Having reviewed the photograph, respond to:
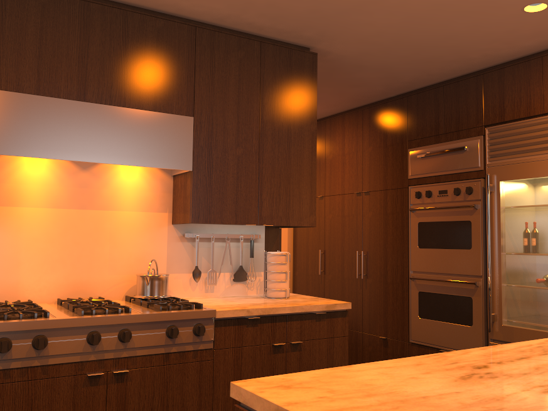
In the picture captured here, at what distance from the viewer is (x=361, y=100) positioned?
5131 millimetres

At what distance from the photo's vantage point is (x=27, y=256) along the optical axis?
3052 mm

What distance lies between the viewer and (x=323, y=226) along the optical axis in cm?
574

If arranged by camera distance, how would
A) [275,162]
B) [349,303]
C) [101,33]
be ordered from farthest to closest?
[275,162]
[349,303]
[101,33]

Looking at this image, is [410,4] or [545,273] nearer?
[410,4]

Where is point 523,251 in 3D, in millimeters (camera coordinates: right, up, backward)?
(1703, -312, -3766)

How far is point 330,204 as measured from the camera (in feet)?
18.6

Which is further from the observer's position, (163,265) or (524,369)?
(163,265)

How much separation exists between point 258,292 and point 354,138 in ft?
7.22

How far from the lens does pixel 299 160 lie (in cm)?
364

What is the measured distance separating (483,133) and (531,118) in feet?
1.25

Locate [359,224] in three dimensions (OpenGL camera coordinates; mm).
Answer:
(813, -178, -5246)

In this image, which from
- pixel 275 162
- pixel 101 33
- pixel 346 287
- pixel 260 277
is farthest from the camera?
pixel 346 287

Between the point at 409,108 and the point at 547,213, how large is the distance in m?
1.57

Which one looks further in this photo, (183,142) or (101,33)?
(183,142)

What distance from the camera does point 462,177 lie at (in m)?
4.24

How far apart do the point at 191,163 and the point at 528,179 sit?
2277 mm

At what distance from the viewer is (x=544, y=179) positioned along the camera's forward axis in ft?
12.0

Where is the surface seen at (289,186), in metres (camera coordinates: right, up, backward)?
(0.10, 0.12, -3.58)

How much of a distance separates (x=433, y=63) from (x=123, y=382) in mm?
2995

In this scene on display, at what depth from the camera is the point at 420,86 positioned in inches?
183

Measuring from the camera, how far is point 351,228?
17.6ft

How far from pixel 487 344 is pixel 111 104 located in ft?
9.98
